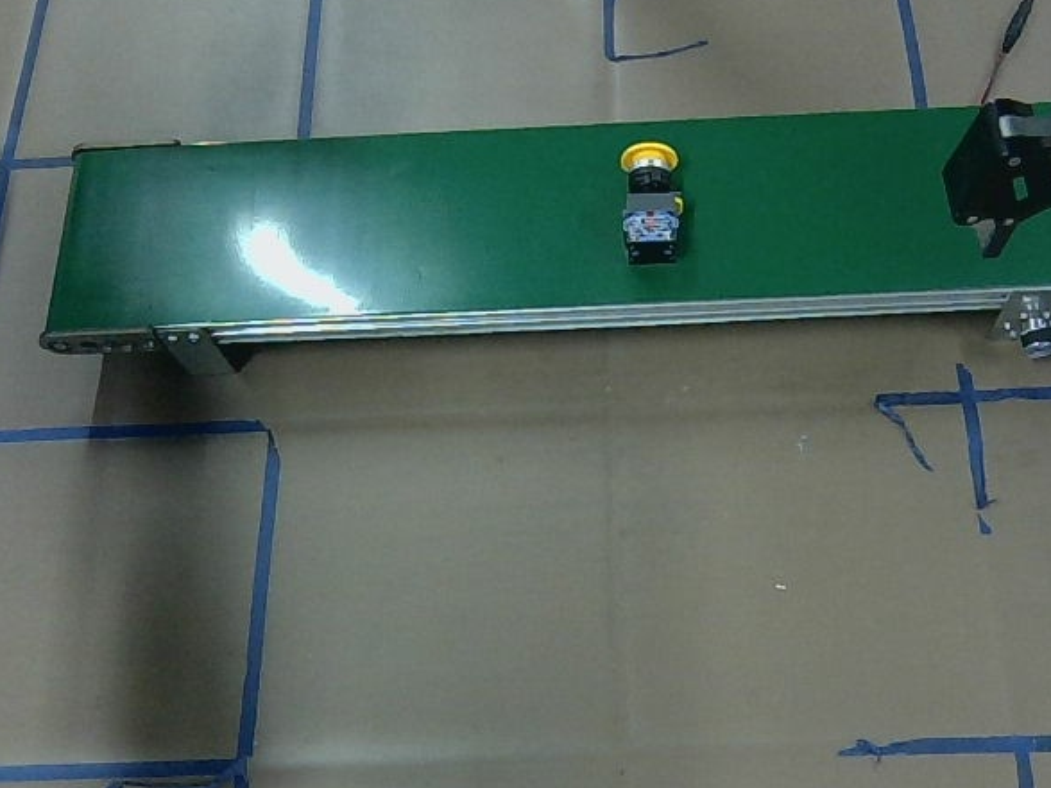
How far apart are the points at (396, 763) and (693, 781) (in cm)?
18.8
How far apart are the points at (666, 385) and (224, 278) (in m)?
0.318
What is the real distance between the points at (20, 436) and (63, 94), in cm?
31.2
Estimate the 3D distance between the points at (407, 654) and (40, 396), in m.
0.341
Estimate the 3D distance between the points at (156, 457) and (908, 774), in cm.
55.5
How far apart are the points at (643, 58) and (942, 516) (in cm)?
44.4
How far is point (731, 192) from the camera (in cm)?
87.3
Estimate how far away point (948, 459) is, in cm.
86.1
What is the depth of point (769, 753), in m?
0.782
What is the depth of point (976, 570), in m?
0.826
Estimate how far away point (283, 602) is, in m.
0.840
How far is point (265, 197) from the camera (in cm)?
89.8
